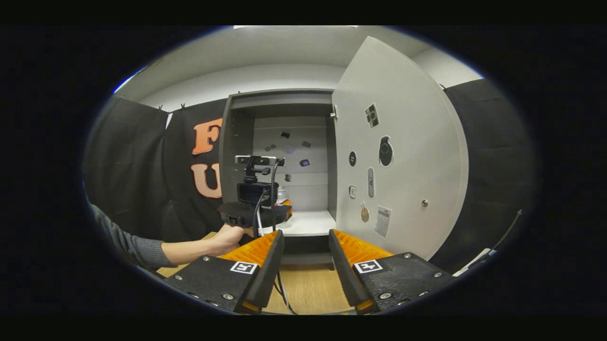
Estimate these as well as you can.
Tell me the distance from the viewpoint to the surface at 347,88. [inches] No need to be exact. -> The surface at 347,88 sits about 12 inches away.
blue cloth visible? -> nope
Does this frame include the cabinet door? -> yep
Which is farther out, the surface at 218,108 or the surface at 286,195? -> The surface at 218,108 lies farther out.
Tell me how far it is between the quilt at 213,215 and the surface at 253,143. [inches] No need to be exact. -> This photo doesn't show any quilt.
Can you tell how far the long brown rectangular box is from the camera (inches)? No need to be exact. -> No long brown rectangular box in view, so I can't say.
